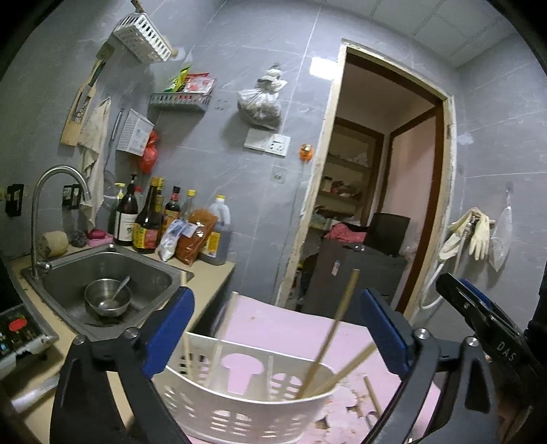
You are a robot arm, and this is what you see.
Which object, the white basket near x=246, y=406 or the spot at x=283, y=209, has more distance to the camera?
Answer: The spot at x=283, y=209
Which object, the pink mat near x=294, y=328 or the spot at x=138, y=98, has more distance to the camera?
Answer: The spot at x=138, y=98
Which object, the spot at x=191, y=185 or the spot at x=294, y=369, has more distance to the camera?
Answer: The spot at x=191, y=185
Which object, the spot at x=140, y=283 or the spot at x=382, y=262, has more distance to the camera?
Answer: The spot at x=382, y=262
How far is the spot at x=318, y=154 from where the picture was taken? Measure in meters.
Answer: 0.808 m
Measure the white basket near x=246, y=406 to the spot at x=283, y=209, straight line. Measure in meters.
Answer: 0.741 m
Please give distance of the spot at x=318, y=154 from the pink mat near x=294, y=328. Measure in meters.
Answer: 0.659 m
